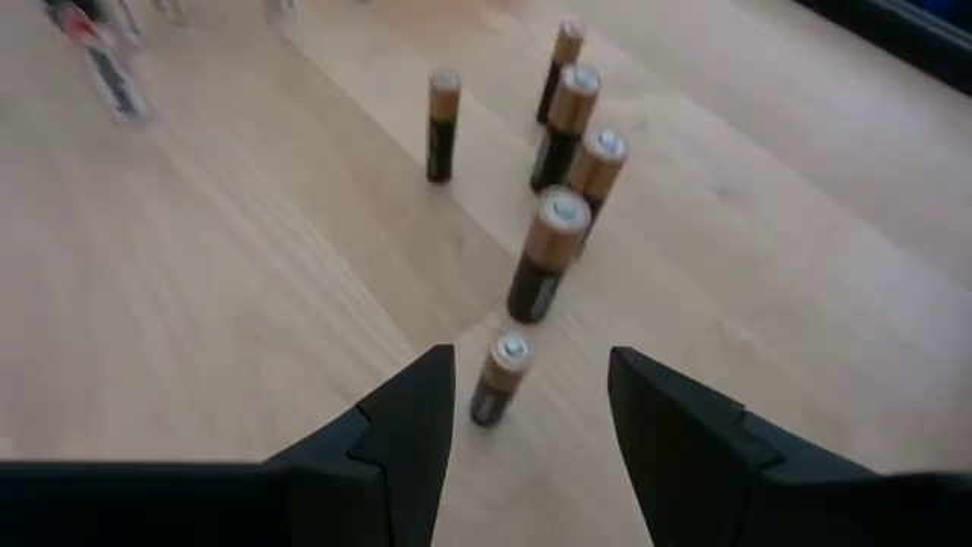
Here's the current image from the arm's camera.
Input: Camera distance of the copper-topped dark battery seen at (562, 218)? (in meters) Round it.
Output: 0.12 m
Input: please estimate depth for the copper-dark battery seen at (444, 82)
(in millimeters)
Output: 156 mm
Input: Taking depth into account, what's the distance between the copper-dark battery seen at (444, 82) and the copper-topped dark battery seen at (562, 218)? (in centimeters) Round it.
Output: 7 cm
